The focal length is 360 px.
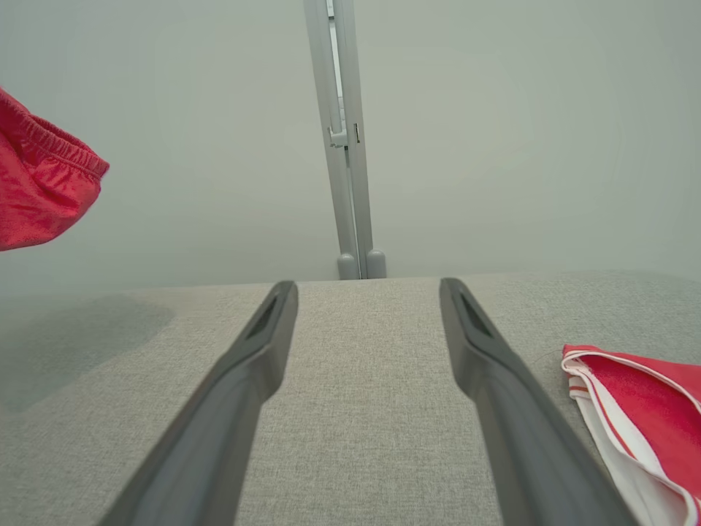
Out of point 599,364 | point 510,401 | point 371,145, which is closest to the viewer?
point 510,401

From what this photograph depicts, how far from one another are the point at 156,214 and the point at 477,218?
0.62m

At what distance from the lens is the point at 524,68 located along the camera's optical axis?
517 millimetres

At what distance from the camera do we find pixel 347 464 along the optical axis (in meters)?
0.23

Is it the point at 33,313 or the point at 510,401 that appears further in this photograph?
the point at 33,313

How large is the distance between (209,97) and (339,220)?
306mm

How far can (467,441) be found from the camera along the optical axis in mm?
235

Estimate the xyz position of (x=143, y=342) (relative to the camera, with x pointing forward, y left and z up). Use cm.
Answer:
(36.3, 20.9, -8.0)

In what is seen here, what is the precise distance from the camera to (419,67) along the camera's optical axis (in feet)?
1.78

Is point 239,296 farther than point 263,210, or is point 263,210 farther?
point 263,210

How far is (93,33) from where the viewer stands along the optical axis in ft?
1.81

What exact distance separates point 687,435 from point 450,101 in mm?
504

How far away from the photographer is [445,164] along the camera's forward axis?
0.61m

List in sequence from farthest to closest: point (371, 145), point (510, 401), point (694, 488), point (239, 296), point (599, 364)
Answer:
point (371, 145) → point (239, 296) → point (599, 364) → point (694, 488) → point (510, 401)

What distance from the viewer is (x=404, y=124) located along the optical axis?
58.9 centimetres

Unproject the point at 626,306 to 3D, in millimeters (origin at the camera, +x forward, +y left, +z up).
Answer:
(345, -271, -43)

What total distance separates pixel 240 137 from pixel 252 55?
0.13 m

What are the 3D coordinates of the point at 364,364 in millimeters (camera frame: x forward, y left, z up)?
(304, -11, -85)

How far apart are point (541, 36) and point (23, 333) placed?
77.1cm

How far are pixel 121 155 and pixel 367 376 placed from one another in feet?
2.09

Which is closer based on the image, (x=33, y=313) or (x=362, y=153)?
(x=33, y=313)

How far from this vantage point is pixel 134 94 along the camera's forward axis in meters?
0.60

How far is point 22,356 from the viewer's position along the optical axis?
36.6cm
